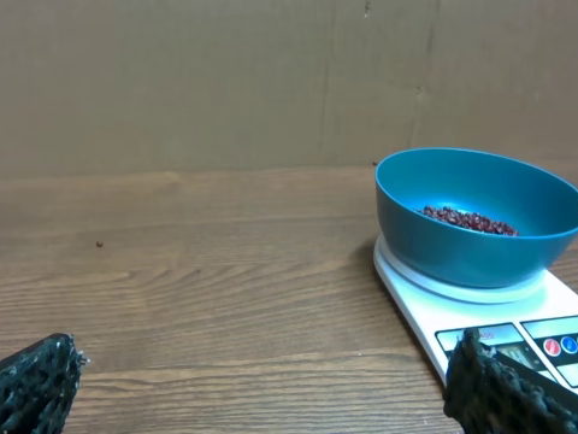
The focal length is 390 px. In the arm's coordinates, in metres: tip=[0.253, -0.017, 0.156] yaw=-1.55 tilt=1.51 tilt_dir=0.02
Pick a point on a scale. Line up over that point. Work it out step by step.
Scale: at (540, 351)
Spot straight below the gripper: below the picture
Gap right in the picture ≈ 0.203 m
Gap up in the picture ≈ 0.133 m
Picture right, in the arm's axes = (cos(yaw), sin(yaw)) = (cos(-1.55), sin(-1.55)) = (0.021, -1.000)
Picture up, in the arm's axes = (-sin(yaw), cos(yaw)) = (1.000, 0.021)
Move = gap right × picture right + gap up × picture up = 0.203 × (0.021, -1.000) + 0.133 × (1.000, 0.021) = (0.137, -0.200) m
New position = tip + move = (0.253, -0.017) + (0.137, -0.200) = (0.390, -0.217) m
Distance to move = √(0.137² + (-0.200)²) = 0.242 m
Lined up to begin with (within 0.02 m)? 0.242 ≥ 0.02, so no
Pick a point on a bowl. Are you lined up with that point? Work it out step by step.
Bowl: at (482, 215)
Spot straight below the gripper: below the picture
Gap right in the picture ≈ 0.220 m
Gap up in the picture ≈ 0.278 m
Picture right, in the arm's axes = (cos(yaw), sin(yaw)) = (cos(-1.55), sin(-1.55)) = (0.021, -1.000)
Picture up, in the arm's axes = (-sin(yaw), cos(yaw)) = (1.000, 0.021)
Move = gap right × picture right + gap up × picture up = 0.220 × (0.021, -1.000) + 0.278 × (1.000, 0.021) = (0.283, -0.214) m
New position = tip + move = (0.253, -0.017) + (0.283, -0.214) = (0.536, -0.231) m
Distance to move = √(0.283² + (-0.214)²) = 0.355 m
Lined up (within 0.02 m)? 0.355 ≥ 0.02, so no
